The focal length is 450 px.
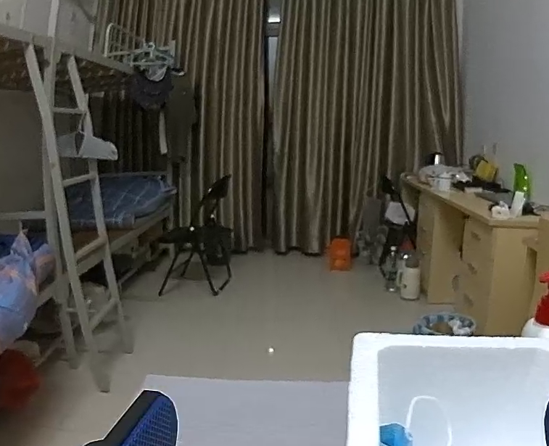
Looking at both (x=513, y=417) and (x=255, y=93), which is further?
(x=255, y=93)

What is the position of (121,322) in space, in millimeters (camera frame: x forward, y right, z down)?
(2142, -791, 480)

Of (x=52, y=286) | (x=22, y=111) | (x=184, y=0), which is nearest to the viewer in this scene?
(x=52, y=286)

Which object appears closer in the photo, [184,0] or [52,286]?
[52,286]

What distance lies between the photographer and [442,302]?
8.793 feet

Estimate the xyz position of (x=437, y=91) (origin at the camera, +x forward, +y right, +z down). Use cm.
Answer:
(364.2, 139.3, -118.7)

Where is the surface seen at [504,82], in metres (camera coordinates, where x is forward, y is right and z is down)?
(2.777, 1.588, -1.048)

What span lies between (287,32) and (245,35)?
1.202ft

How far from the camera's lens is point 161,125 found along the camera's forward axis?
3390mm

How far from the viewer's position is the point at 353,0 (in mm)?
3554

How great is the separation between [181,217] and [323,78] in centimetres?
172.7

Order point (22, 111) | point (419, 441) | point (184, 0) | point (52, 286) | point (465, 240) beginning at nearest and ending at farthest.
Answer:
point (419, 441) < point (52, 286) < point (465, 240) < point (22, 111) < point (184, 0)

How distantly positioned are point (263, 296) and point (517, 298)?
1.656 meters

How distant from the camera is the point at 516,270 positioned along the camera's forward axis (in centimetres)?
173.3

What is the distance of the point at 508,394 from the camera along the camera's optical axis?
0.300 metres

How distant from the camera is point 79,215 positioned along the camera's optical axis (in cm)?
293.9

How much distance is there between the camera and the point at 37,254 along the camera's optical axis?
1.701 metres

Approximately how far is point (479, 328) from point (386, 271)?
1.378 metres

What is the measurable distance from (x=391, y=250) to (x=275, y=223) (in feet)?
3.857

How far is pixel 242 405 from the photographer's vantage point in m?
0.508

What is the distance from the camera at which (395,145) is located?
12.373 feet

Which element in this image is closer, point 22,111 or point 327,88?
point 22,111

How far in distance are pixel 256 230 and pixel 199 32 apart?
6.145 feet
